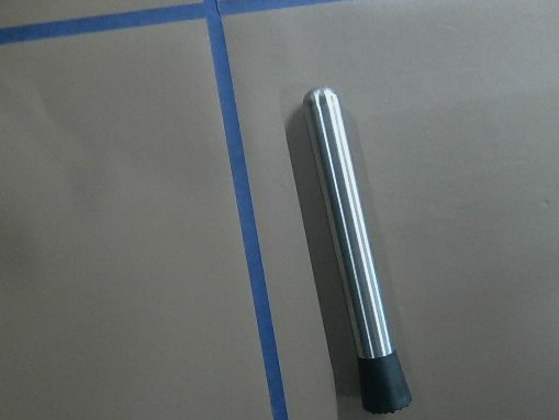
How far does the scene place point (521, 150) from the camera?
351mm

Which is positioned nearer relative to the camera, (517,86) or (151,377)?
(151,377)

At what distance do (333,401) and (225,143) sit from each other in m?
0.184

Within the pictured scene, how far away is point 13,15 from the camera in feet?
1.034

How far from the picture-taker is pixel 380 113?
1.116 ft

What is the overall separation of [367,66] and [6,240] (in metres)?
0.254

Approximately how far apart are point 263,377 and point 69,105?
21.2 centimetres

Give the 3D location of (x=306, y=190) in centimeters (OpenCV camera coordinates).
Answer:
(1.8, -1.3, 33.5)

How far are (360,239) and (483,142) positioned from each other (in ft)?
0.367

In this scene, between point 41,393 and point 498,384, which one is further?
point 498,384

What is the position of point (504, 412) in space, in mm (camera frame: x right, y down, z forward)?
(156, 140, 350)

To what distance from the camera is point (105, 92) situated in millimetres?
321

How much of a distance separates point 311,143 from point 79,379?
20.9cm

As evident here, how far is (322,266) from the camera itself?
1.102 feet

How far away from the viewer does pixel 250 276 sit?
1.085 ft

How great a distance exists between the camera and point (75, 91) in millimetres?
319

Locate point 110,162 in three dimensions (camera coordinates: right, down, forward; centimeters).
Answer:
(-10.6, -3.0, 32.1)

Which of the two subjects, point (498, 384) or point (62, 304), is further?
point (498, 384)

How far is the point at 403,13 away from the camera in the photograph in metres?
0.342

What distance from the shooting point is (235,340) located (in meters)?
0.330

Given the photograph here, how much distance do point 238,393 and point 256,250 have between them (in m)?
0.094
